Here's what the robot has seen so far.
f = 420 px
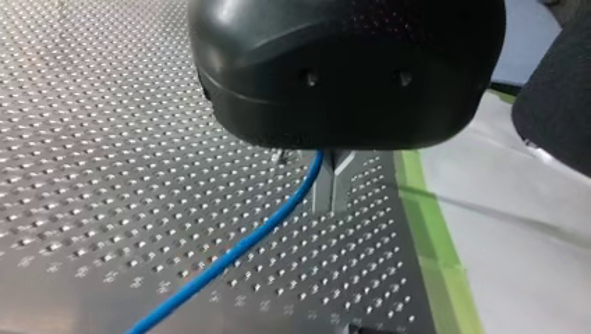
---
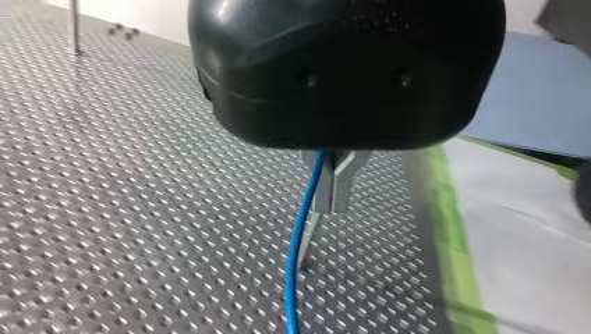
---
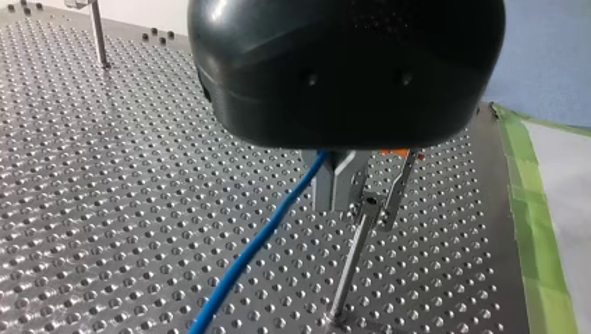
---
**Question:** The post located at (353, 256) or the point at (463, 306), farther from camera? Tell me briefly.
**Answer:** The point at (463, 306) is the more distant one.

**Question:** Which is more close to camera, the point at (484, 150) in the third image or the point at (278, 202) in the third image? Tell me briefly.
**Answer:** The point at (278, 202) in the third image.

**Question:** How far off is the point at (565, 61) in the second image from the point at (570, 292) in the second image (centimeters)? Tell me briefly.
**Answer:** The distance is about 80 cm.

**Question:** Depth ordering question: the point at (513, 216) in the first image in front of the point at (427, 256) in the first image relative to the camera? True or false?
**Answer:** false

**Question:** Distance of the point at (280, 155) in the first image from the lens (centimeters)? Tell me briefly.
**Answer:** Roughly 50 cm from the viewpoint.

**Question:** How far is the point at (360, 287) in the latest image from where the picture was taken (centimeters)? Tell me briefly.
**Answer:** It's 35 cm away.

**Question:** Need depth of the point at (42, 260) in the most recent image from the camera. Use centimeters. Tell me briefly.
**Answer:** 33 cm from the camera.

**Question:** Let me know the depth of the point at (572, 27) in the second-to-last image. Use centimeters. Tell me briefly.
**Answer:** 117 cm.

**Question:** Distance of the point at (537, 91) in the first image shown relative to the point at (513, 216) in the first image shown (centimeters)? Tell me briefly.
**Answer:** Roughly 38 cm.

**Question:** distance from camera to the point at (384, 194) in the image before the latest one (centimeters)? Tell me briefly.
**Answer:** About 56 cm.

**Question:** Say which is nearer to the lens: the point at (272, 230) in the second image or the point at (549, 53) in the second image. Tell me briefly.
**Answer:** Going with the point at (272, 230) in the second image.

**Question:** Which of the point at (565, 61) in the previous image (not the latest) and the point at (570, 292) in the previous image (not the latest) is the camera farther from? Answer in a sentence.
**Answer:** The farther one is the point at (565, 61) in the previous image (not the latest).

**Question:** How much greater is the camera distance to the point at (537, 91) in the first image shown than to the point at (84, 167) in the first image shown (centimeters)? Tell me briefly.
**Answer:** Roughly 42 cm farther from the camera.

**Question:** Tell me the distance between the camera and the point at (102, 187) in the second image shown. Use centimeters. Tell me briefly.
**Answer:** Somewhere near 43 cm.

